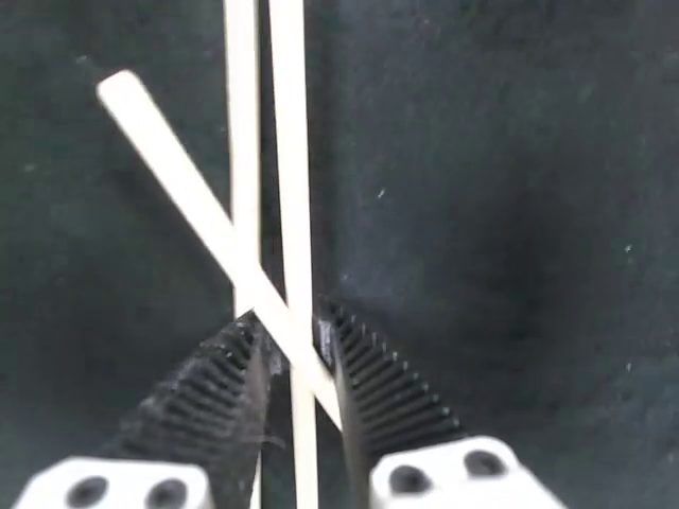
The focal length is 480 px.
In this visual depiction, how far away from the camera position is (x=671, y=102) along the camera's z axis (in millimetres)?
113

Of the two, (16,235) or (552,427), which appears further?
(552,427)

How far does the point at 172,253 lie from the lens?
0.396 ft

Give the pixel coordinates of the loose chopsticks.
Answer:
[289, 159]

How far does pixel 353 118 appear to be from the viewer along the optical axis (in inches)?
4.39

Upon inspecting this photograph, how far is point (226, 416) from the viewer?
9.0 centimetres

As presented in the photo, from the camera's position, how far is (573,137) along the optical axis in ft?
0.378

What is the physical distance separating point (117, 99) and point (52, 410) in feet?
0.291

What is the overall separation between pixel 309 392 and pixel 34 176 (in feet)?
0.279

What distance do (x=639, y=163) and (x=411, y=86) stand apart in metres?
0.060

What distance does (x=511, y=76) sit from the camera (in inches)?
4.33

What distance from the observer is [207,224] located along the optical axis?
0.115m

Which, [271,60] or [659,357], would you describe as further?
[659,357]

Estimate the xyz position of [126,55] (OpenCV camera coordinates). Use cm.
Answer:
(-4.5, -4.1, 10.4)

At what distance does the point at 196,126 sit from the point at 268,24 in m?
0.027

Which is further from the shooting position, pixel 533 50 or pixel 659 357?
pixel 659 357

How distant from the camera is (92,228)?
11.7 cm

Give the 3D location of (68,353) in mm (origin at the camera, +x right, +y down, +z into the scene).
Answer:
(-71, 28, 129)
